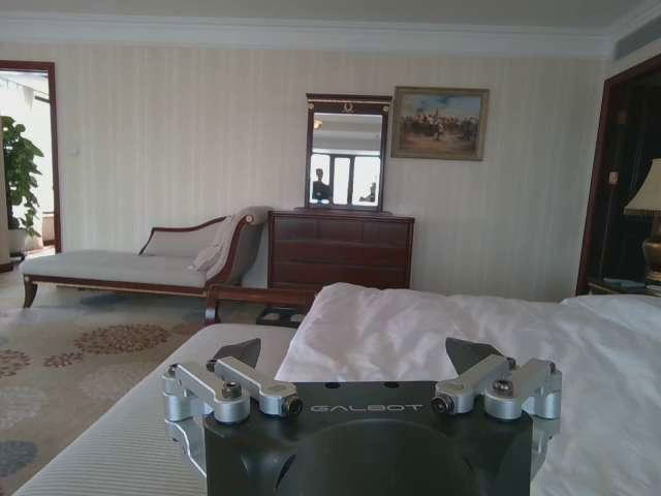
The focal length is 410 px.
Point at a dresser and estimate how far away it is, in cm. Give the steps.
Position in the image: (320, 247)
Edges: (270, 248), (412, 250)
Size in the image = √((412 - 270)² + (250 - 248)²) = 142 px
True size ≈ 111.9 cm
Depth = focal length · true size / size in the image = 410 · 111.9 / 142 = 323.1 cm
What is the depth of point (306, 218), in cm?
320.7
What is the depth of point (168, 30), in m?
3.49
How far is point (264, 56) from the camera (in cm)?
350.9
